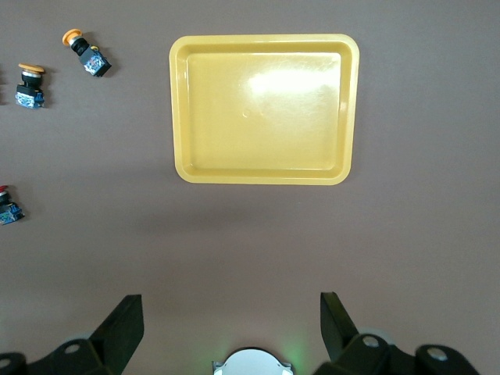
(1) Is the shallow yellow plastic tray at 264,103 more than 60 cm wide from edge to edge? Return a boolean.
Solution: false
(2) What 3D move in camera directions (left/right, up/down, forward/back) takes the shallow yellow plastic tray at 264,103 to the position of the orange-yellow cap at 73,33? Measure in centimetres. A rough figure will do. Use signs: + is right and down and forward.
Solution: [-34, -12, -3]
